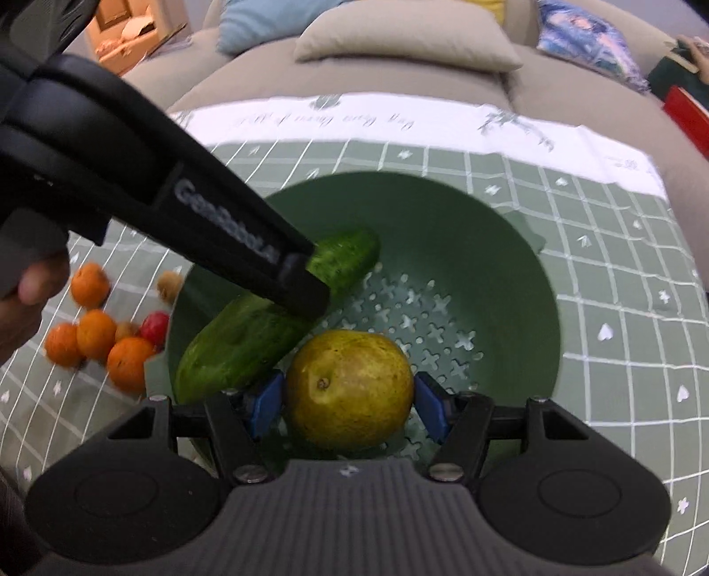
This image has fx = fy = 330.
Q1. In this picture, how far from the camera is point (281, 548)?
A. 2.1 centimeters B. 6.9 centimeters C. 3.8 centimeters
A1. C

Q2. How far does point (291, 159) lie from the point of view of this shot?
A. 35.8 centimeters B. 17.8 centimeters
A2. A

Q3. depth of point (457, 82) relative to point (583, 261), how much more
A. 45.1 centimeters B. 22.3 centimeters C. 90.9 centimeters D. 183.4 centimeters
A3. B

Q4. How far is point (459, 432) from me, looking through this camera?
A. 7.3 centimeters B. 4.6 centimeters
A4. A

Q5. Less than 9 centimeters between the lens and point (574, 479)?
A. No B. Yes
A5. B

Q6. How far off is point (157, 197) from whoever took this picture?
A. 4.6 centimeters B. 7.1 centimeters C. 2.9 centimeters D. 1.9 centimeters
A6. A

Q7. Now find how far point (291, 159) is from point (574, 479).
A. 18.7 centimeters B. 38.4 centimeters
A7. B

Q8. How far is point (457, 82) from point (281, 548)?
A. 35.6 centimeters B. 62.8 centimeters
A8. B

